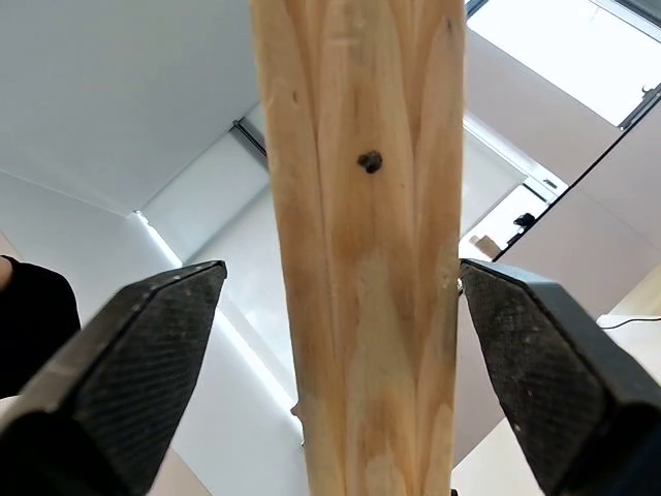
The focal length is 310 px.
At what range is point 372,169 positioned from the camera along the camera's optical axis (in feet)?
0.27

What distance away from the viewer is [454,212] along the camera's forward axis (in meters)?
0.09

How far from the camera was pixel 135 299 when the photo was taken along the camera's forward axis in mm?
65

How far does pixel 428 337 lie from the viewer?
8.9cm

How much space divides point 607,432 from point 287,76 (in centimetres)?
9.7

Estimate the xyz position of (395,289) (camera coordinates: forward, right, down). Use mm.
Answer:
(87, 16, 9)

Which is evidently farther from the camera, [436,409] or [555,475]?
[436,409]

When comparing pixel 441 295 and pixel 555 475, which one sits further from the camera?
pixel 441 295

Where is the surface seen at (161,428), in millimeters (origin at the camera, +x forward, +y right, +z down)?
(67, -38, 37)

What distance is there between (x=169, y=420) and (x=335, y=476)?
0.06 m

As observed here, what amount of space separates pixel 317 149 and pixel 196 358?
6.3cm

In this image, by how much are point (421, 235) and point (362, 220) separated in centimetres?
1.7

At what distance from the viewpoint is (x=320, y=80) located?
0.08 m

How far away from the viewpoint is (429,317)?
88 mm

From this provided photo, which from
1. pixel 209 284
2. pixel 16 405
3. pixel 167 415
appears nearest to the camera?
pixel 16 405

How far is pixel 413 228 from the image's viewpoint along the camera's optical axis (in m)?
0.09

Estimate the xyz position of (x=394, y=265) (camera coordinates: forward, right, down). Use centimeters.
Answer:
(8.6, 1.6, 0.2)

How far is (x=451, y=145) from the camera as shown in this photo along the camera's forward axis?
8.4 cm

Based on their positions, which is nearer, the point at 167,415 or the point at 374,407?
the point at 167,415

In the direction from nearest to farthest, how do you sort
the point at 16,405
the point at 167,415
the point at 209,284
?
the point at 16,405, the point at 167,415, the point at 209,284

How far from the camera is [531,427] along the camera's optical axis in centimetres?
6.5

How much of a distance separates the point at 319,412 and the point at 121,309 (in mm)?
63

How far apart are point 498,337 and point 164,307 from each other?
7.8 centimetres
